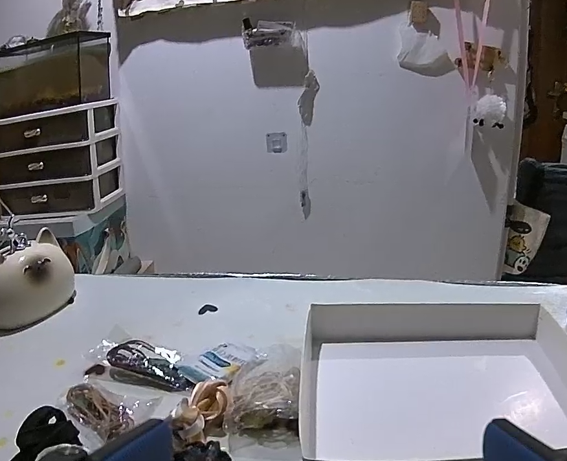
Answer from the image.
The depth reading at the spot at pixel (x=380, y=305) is 60.6 cm.
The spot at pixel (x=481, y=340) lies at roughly 59.5 cm from the camera.
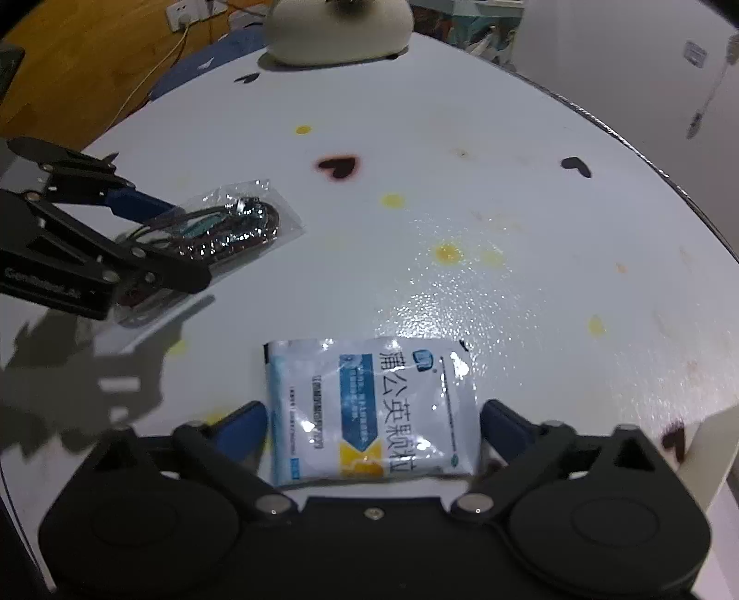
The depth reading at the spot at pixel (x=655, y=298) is 18.6 cm.
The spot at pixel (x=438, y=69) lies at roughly 30.8 cm from the camera.
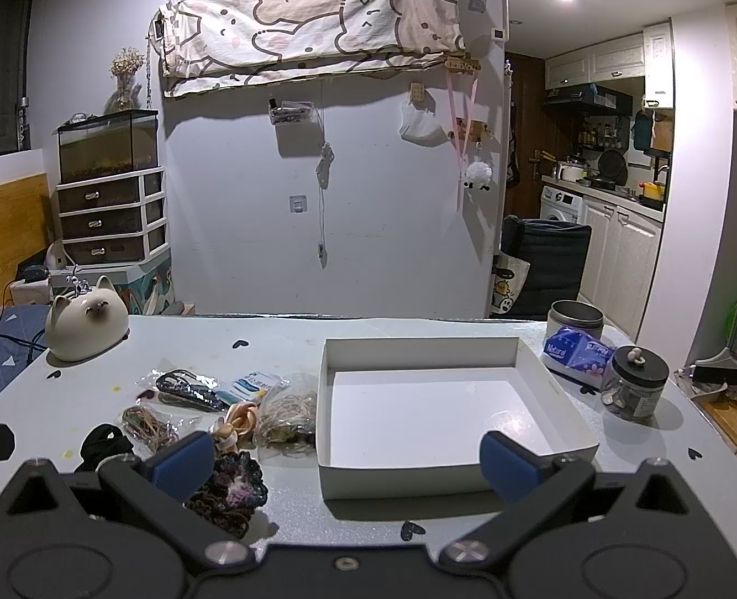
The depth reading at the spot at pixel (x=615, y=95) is 239.0 cm.
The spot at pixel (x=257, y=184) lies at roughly 131.1 cm from the camera.
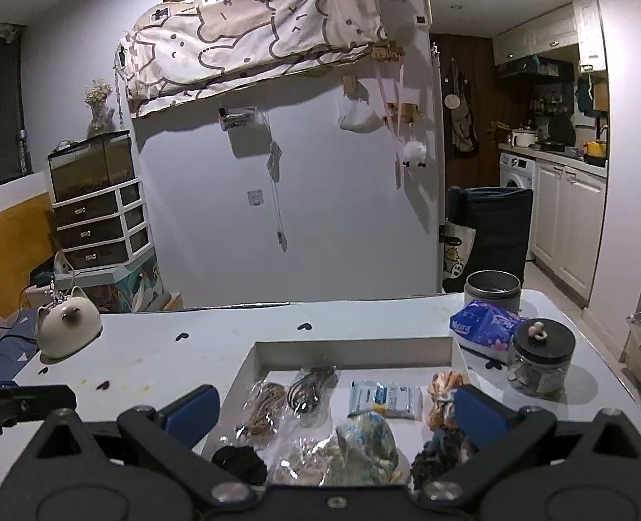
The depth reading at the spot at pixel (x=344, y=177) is 129.4 cm.
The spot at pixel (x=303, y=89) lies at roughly 118.3 cm from the camera.
